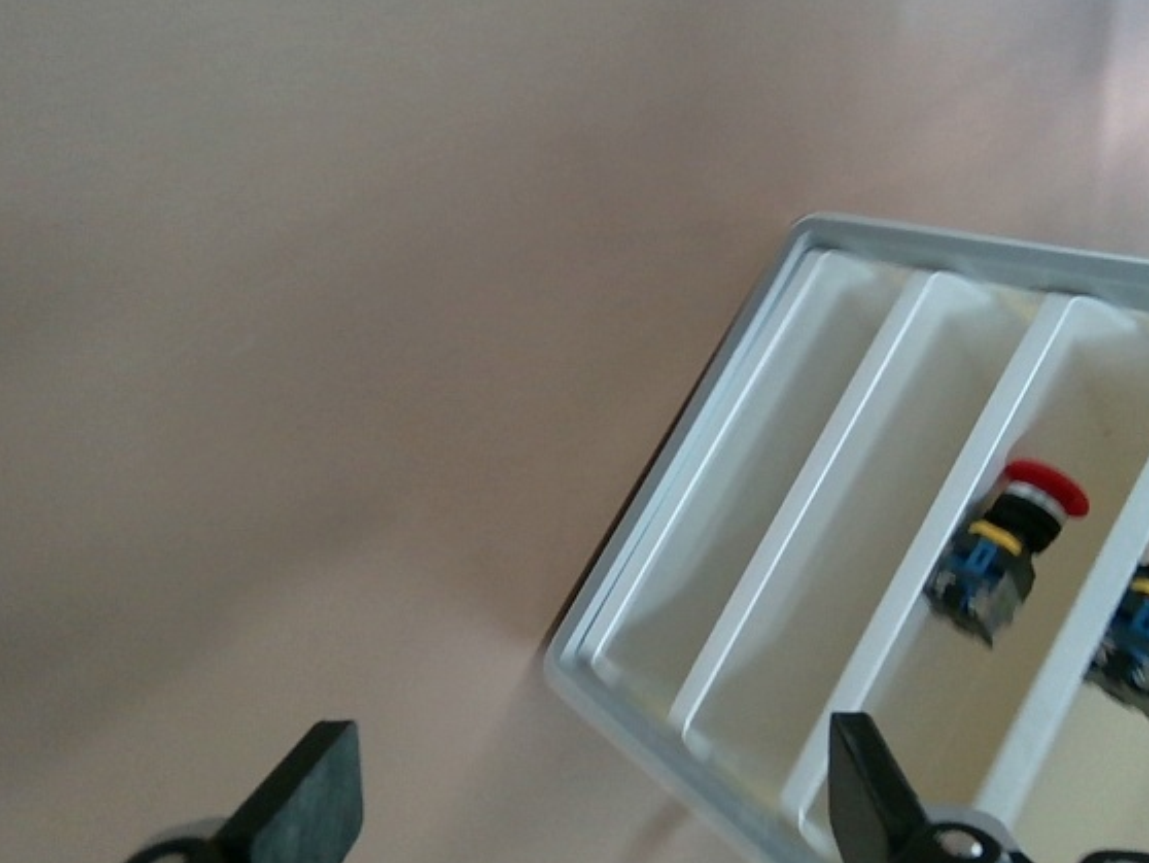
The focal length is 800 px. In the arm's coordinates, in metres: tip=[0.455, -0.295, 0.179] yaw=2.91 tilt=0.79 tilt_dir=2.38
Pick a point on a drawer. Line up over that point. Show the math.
Drawer: pixel (861, 530)
Where the gripper would land: (287, 442)
Gap right in the image ≈ 0.215 m
Gap up in the image ≈ -0.082 m
Image right, in the arm's axes = (cos(yaw), sin(yaw)) = (cos(2.91), sin(2.91)) = (-0.973, 0.230)
Image up, in the arm's axes = (-sin(yaw), cos(yaw)) = (-0.230, -0.973)
Move = gap right × image right + gap up × image up = 0.215 × (-0.973, 0.230) + (-0.082) × (-0.230, -0.973) = (-0.190, 0.129) m
New position = tip + move = (0.455, -0.295) + (-0.190, 0.129) = (0.265, -0.166) m
Distance to move = √((-0.190)² + 0.129²) = 0.230 m
Lined up to begin with (within 0.02 m)? 0.230 ≥ 0.02, so no
